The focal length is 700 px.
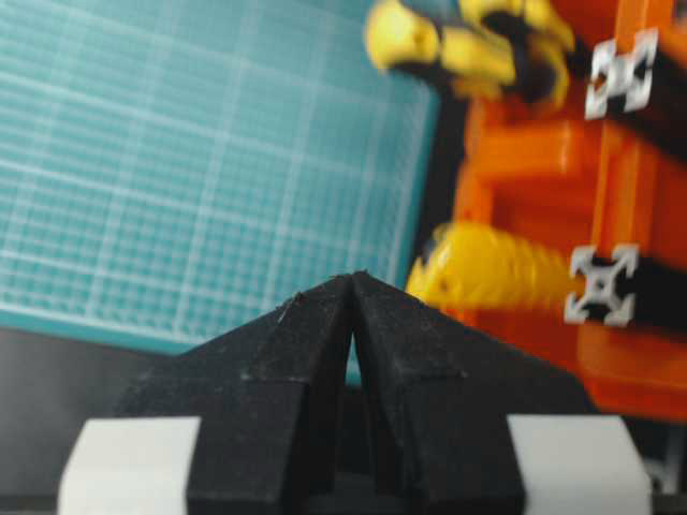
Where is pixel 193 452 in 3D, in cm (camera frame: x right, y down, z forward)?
(-1.5, 1.9, 7.2)

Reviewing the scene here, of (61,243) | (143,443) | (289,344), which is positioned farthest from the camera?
(61,243)

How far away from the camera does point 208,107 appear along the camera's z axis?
421 mm

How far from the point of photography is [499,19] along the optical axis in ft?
0.933

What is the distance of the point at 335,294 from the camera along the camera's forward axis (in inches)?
5.11

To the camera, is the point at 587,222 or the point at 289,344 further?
the point at 587,222

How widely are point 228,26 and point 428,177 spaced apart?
160 millimetres

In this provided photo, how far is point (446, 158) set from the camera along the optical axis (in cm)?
47.2

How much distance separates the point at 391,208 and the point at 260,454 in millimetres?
386

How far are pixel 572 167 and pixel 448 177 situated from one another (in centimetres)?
18.8

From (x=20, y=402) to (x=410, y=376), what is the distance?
398 millimetres

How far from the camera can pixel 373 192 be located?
45.3cm

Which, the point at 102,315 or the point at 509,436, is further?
the point at 102,315

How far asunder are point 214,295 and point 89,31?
0.552 feet

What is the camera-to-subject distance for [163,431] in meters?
0.072

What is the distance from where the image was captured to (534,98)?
1.021ft

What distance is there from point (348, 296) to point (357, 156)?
0.326 m

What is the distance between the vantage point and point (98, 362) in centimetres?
44.3

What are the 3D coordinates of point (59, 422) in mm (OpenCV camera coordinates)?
(-174, 96, 433)

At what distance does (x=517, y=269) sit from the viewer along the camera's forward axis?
0.301m

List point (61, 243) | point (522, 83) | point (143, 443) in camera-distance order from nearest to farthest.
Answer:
point (143, 443)
point (522, 83)
point (61, 243)

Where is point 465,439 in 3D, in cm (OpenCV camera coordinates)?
(1.4, 1.9, 7.8)

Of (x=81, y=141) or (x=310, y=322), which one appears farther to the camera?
(x=81, y=141)
